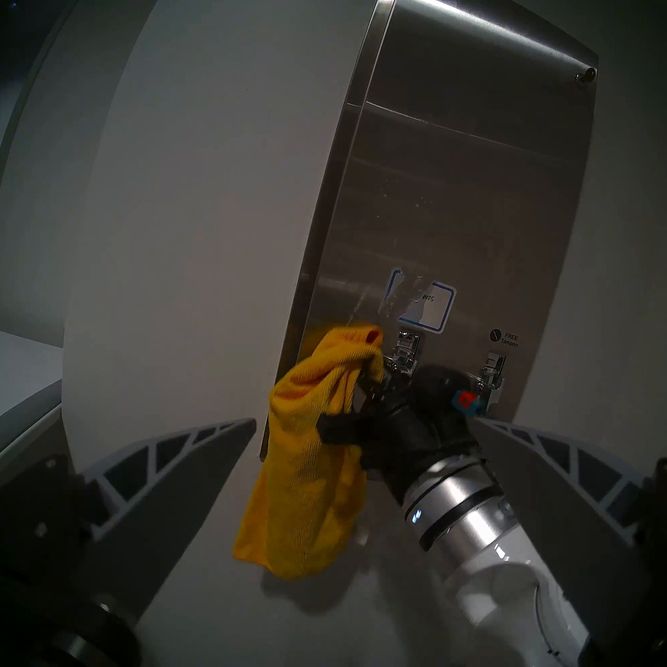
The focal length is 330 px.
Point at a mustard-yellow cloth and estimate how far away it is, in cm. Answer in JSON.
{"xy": [305, 501], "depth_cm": 29.6}
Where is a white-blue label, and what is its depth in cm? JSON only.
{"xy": [428, 313], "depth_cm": 38.5}
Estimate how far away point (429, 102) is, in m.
0.338
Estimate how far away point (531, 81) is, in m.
0.352
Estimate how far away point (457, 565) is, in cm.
19.2
